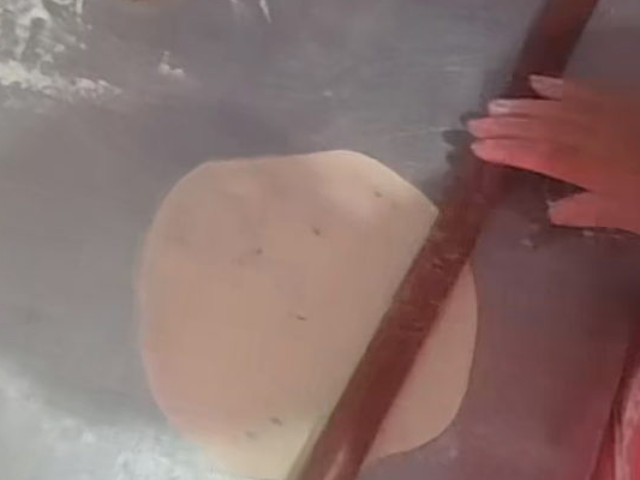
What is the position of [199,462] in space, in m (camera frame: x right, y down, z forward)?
(-0.076, 0.139, 0.455)

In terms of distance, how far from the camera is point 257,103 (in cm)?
51.6

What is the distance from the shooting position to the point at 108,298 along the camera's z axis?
1.551ft

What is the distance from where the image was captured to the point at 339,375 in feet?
1.557

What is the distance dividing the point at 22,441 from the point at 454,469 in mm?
271

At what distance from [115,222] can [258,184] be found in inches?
4.09

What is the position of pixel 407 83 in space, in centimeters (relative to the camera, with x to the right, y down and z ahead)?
(6.6, -11.8, 53.8)

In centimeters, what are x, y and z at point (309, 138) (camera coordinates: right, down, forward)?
(-0.8, -7.3, 51.3)

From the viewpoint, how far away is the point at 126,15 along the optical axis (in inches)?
20.99

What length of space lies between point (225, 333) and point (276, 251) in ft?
0.214

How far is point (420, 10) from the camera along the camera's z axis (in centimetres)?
55.0

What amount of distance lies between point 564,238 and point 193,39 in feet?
0.999

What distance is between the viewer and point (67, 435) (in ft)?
1.468

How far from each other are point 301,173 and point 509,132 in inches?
5.60

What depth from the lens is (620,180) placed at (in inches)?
18.41

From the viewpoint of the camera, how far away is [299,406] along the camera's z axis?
467 millimetres

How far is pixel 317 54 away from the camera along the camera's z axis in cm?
53.6

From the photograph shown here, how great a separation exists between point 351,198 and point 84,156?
0.195m

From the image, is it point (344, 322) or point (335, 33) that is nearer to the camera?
point (344, 322)

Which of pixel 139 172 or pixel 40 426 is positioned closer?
pixel 40 426

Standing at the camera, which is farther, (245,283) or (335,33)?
(335,33)
